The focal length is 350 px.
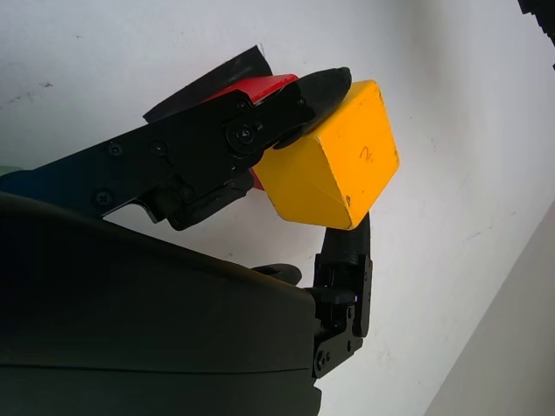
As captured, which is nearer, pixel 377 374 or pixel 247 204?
pixel 247 204

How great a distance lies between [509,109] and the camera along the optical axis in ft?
1.658

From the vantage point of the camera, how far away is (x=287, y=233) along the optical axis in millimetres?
270

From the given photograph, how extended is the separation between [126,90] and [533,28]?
1.942 ft

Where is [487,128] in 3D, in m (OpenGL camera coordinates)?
(0.293, 0.112, -0.471)

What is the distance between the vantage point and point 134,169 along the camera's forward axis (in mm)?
75

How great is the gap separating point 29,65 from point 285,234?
18.5 cm

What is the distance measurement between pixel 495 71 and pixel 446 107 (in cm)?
13.1

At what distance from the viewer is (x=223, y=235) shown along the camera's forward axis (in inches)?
9.19

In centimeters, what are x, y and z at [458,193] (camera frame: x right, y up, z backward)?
(24.4, 2.0, -45.8)

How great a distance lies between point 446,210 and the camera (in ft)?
1.468

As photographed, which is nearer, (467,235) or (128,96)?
(128,96)

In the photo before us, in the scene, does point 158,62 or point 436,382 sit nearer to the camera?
point 158,62

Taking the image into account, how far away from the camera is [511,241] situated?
660mm

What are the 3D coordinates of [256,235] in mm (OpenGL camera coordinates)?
(-15, -20, -252)

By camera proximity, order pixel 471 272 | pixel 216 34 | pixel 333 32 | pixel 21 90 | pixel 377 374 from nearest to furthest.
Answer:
1. pixel 21 90
2. pixel 216 34
3. pixel 333 32
4. pixel 377 374
5. pixel 471 272

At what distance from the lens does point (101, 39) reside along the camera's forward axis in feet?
0.540

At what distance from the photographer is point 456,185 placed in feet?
1.470

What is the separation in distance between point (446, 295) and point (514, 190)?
0.254 m

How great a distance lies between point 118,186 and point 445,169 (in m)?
0.423

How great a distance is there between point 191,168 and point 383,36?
0.905 feet

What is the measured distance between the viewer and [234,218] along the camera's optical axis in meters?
0.236

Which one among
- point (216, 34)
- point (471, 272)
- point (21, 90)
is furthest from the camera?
point (471, 272)
